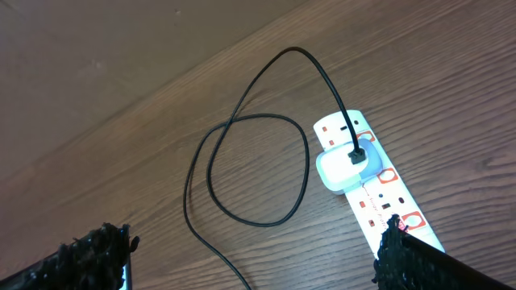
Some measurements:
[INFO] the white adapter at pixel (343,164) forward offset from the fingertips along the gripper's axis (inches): 7
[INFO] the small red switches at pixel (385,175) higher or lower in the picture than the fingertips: higher
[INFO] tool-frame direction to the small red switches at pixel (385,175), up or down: down
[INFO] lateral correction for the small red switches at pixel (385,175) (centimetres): right: 15
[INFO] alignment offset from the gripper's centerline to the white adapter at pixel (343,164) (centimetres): right: 10; down: 7
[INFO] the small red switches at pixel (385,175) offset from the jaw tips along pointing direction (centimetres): 19
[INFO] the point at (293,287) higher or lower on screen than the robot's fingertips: lower
